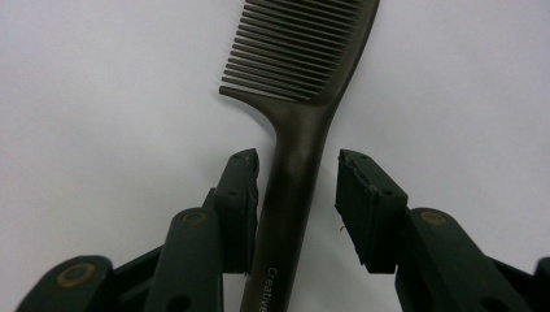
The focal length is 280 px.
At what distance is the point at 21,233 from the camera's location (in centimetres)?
10.8

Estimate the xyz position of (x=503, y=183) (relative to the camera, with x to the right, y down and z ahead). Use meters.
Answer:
(0.108, 0.013, 0.131)

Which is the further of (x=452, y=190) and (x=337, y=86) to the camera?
(x=452, y=190)

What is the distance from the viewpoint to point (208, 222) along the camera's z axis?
0.212 feet

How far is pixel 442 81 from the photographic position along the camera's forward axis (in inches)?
4.83

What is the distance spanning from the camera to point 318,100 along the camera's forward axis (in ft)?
0.35

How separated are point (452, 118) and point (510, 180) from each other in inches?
1.68

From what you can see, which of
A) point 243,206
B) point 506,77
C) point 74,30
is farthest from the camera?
point 506,77

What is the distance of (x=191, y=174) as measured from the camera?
11.4 cm

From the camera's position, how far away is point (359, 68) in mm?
118

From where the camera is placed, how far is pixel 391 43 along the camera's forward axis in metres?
0.12

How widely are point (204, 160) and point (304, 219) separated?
46 mm

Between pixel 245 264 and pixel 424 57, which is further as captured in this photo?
pixel 424 57

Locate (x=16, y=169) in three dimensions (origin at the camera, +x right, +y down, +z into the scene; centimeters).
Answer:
(-9.8, 0.5, 10.6)

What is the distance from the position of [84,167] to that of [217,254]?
0.08 metres

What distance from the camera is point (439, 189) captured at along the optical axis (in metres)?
0.13

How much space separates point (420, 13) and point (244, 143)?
0.305 feet

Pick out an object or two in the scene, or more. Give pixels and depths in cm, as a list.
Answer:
- comb (305, 59): 10.7 cm
